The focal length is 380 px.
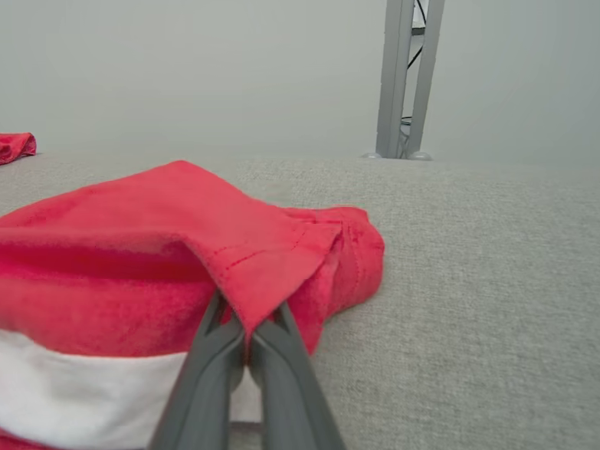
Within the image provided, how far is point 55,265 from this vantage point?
123 millimetres

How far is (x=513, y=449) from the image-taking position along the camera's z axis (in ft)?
0.43

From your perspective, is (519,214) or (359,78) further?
(359,78)

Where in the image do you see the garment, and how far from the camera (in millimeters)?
(57,296), 116 millimeters

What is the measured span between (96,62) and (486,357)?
2.362ft

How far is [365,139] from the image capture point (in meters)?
0.63

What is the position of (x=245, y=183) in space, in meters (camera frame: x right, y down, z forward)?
(-0.044, -0.033, 0.298)

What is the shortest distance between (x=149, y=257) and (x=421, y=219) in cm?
18.0

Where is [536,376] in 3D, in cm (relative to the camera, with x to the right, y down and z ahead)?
(8.9, 5.8, 15.4)

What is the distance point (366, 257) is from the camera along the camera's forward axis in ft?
0.59

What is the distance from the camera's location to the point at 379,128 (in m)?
0.62

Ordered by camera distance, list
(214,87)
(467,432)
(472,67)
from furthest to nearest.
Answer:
(214,87) > (472,67) > (467,432)

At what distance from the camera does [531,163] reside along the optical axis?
1.992ft

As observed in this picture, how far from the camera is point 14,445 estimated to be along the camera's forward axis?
110mm

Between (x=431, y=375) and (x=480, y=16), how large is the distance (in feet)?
1.69

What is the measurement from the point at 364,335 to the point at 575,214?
0.565 ft

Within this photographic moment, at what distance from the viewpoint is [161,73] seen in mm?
620

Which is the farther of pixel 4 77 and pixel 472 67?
pixel 4 77
